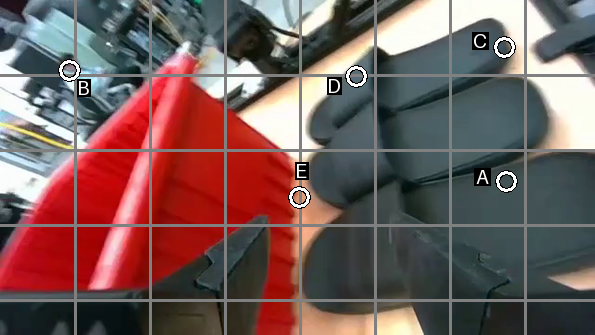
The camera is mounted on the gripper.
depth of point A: 22.7 cm
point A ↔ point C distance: 14.1 cm
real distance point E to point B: 501.7 cm
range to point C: 28.1 cm
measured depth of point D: 34.9 cm
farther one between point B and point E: point B
